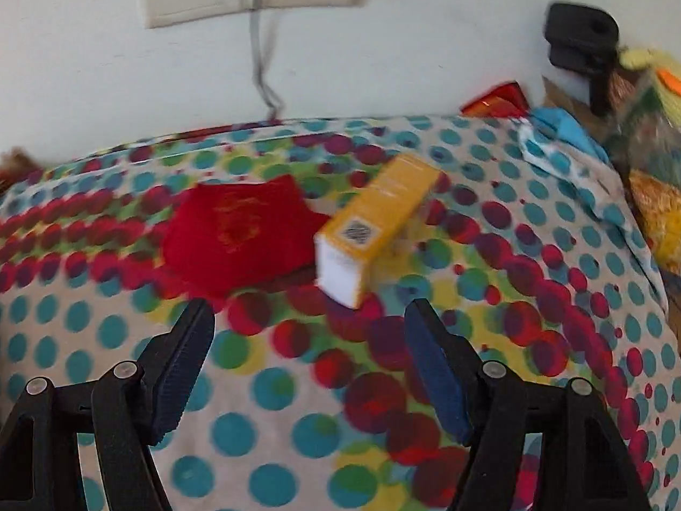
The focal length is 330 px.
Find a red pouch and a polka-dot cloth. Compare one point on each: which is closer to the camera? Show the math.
Red pouch: pixel (230, 236), depth ≈ 17.6 cm
Polka-dot cloth: pixel (308, 440), depth ≈ 13.9 cm
Depths: 13.9 < 17.6
Answer: polka-dot cloth
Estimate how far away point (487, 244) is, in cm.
21.3
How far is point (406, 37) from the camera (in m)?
0.259
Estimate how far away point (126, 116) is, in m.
0.281
